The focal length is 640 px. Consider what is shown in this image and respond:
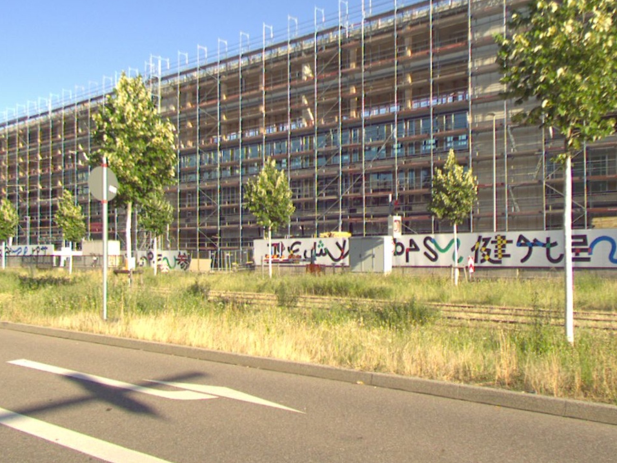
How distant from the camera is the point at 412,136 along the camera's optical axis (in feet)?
169

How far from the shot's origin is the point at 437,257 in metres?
41.6

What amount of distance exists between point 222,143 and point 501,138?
2942 centimetres

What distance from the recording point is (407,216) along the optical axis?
51.0 metres

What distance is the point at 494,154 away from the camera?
153 ft

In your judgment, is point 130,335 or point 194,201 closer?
point 130,335

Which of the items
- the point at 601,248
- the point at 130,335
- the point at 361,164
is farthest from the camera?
the point at 361,164

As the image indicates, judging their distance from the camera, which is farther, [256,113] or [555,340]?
[256,113]

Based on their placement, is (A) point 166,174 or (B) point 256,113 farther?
(B) point 256,113

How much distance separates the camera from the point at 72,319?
39.1ft

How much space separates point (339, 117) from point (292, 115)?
578 cm

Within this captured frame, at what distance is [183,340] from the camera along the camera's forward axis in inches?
359

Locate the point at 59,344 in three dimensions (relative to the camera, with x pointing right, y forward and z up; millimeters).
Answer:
(-3956, 10140, -1741)

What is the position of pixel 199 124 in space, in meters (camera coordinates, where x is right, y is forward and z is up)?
(-11.86, 69.81, 11.27)

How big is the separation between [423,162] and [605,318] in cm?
3604

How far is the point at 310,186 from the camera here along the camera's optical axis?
57366 millimetres

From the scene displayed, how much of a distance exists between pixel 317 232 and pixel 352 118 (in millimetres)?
10029

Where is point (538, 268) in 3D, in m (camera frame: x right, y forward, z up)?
(13.17, 37.12, -2.07)

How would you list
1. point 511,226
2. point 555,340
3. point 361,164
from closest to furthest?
1. point 555,340
2. point 511,226
3. point 361,164

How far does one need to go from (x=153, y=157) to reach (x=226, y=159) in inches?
1935

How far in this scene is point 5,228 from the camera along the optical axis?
2034 inches

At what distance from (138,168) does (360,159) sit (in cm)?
4031

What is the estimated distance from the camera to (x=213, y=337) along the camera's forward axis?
30.5 feet
